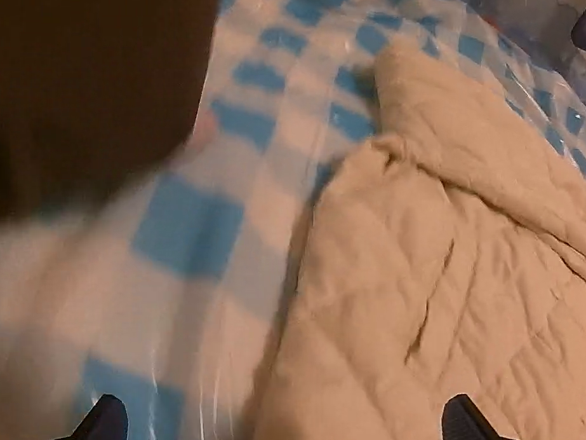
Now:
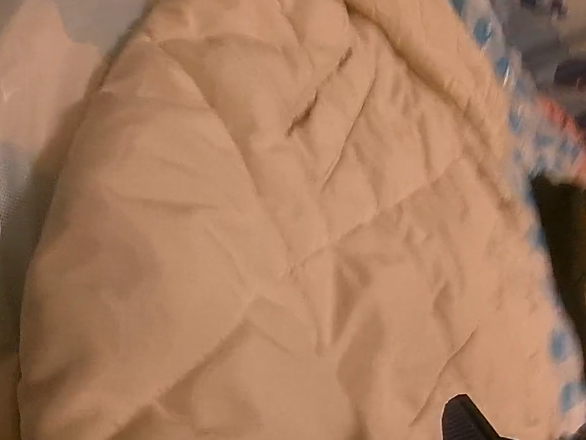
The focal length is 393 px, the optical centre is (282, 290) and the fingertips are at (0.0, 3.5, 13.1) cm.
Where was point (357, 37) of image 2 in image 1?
[458, 220]
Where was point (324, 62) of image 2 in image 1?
[431, 271]
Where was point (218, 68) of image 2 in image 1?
[350, 326]
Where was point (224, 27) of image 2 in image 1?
[351, 284]
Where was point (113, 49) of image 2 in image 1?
[278, 314]
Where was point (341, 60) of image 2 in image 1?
[446, 258]
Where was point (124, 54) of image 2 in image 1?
[287, 328]
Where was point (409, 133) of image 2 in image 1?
[510, 297]
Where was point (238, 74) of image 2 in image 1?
[365, 327]
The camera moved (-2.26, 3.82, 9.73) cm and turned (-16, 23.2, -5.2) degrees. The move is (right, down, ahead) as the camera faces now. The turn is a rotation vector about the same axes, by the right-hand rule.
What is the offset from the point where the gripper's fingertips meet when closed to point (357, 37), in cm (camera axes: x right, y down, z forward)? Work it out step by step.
Same point in image 1: (458, 220)
Lens distortion: too large to triangulate
Depth ≈ 23.3 cm
Right of the camera ≈ 5.4 cm
Down from the camera ≈ -17.9 cm
Offset = (right, down, depth) - fingertips = (5.4, -17.9, 23.3) - (0.0, 3.5, 13.1) = (5.4, -21.4, 10.2) cm
Is that point where the fingertips would close? no
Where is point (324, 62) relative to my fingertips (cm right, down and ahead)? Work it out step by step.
Same point in image 1: (431, 271)
Lens distortion: too large to triangulate
Depth ≈ 19.1 cm
Right of the camera ≈ 2.4 cm
Down from the camera ≈ -12.6 cm
Offset = (right, down, depth) - fingertips = (2.4, -12.6, 19.1) - (0.0, 3.5, 13.1) = (2.4, -16.1, 6.0) cm
Is that point where the fingertips would close? no
